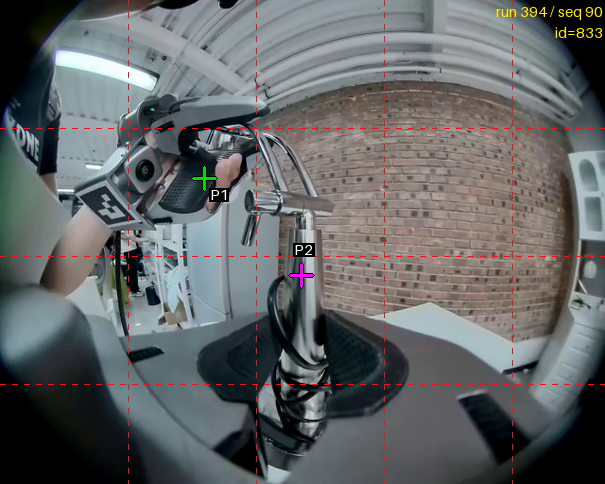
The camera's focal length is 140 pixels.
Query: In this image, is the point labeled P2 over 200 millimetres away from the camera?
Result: no
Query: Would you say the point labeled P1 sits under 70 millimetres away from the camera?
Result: no
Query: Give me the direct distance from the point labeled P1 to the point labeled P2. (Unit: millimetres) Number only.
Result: 122
